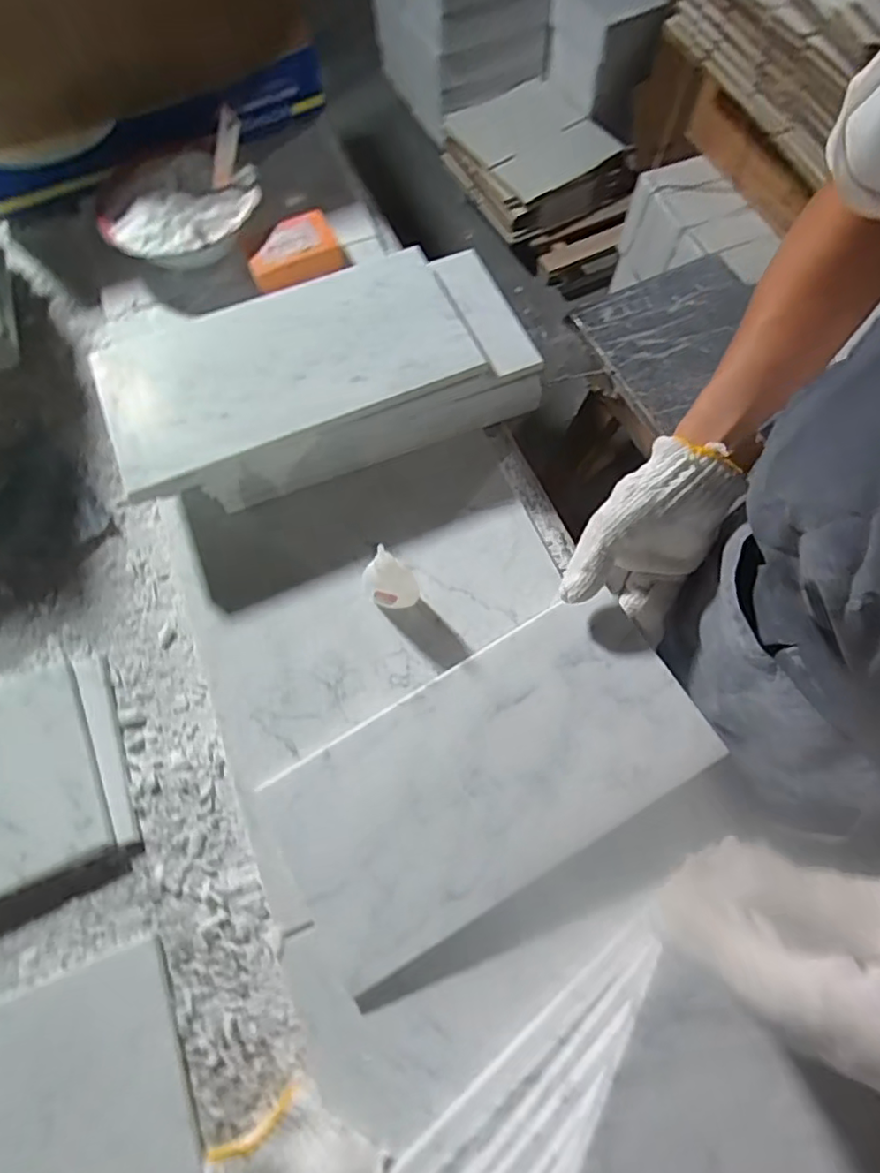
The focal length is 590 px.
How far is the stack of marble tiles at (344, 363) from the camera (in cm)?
53.5
